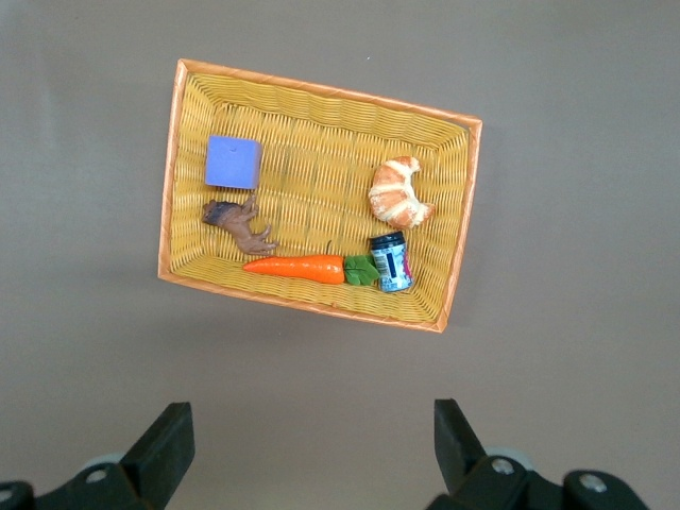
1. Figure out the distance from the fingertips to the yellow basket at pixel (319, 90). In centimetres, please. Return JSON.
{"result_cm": 43.1}
